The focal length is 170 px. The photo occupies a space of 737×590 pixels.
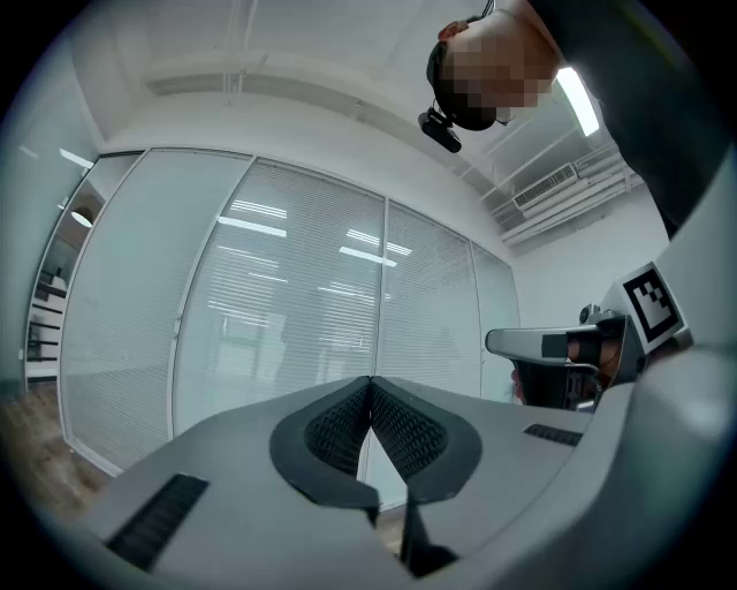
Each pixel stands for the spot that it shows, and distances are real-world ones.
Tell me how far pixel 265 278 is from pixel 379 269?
0.67 m

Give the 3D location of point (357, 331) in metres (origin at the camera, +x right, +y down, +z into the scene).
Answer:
(-0.059, 0.208, 0.939)

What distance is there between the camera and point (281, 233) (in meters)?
0.89

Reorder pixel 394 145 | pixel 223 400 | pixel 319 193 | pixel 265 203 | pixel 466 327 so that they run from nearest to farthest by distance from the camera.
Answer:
pixel 223 400, pixel 265 203, pixel 319 193, pixel 466 327, pixel 394 145

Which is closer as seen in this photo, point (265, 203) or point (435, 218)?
point (265, 203)

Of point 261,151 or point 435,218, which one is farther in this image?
point 435,218

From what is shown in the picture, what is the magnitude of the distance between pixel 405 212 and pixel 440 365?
1.22 meters

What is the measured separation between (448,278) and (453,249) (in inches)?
13.30

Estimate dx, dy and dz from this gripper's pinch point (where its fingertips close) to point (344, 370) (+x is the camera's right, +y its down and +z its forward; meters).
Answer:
(-0.130, 0.348, 0.747)

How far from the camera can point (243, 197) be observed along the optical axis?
0.83 m

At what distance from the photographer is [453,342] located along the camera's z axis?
1207 mm

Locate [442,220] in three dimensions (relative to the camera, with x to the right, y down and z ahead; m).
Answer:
(0.723, -0.710, 1.544)

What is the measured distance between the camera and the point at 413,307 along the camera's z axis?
113.5cm

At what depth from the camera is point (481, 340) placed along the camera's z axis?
1.36m

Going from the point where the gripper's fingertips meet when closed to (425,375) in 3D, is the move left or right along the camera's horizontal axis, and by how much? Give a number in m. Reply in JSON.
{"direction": "right", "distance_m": 0.363}

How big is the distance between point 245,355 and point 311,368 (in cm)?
31.5

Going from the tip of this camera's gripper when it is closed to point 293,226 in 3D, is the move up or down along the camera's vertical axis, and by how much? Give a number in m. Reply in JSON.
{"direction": "up", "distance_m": 0.444}

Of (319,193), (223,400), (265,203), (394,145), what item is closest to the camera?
(223,400)

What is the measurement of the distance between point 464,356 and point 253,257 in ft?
5.16

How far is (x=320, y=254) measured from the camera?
0.96 m

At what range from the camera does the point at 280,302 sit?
80.5 centimetres

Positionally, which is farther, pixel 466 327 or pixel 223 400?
pixel 466 327

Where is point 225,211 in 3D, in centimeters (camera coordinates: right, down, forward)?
(-80.8, -46.4, 76.3)

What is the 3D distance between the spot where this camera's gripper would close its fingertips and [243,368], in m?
0.84

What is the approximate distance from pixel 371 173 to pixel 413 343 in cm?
140.5

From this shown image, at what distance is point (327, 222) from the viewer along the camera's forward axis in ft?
3.38

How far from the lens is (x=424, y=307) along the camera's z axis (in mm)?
1173
